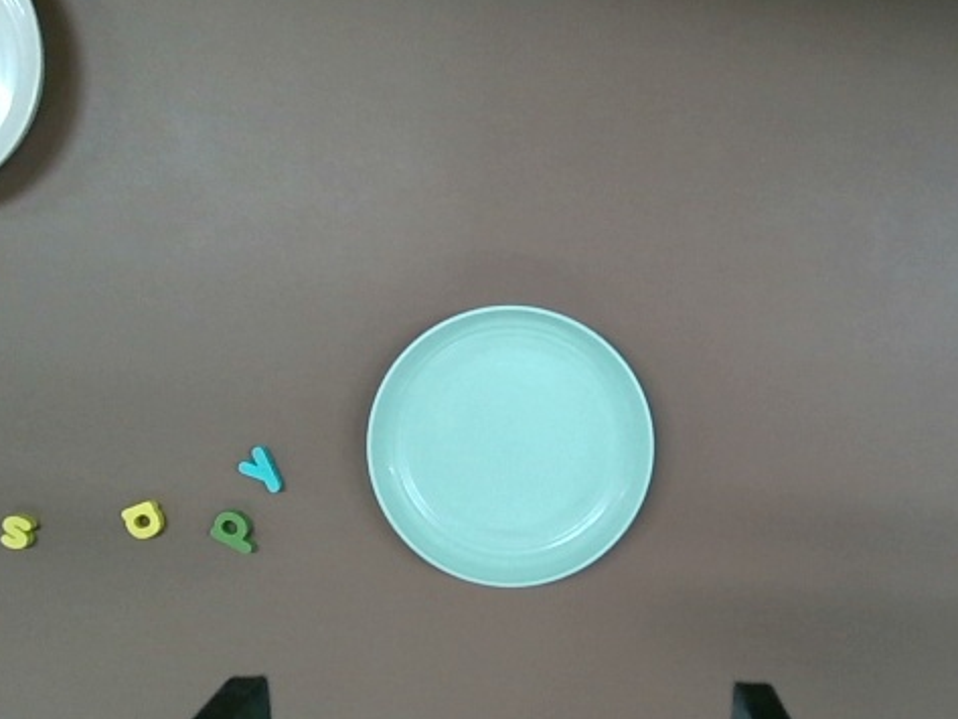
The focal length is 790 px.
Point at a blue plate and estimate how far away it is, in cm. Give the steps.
Pixel: (511, 432)
Opposite edges: (367, 446), (653, 446)
Size in pixels = 653 - 367 = 286 px
Actual size ≈ 19.8 cm
Distance = focal length · actual size / size in pixels = 790 · 19.8 / 286 = 54.7 cm
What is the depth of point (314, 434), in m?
0.567
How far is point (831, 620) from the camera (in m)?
0.593
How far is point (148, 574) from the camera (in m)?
0.580
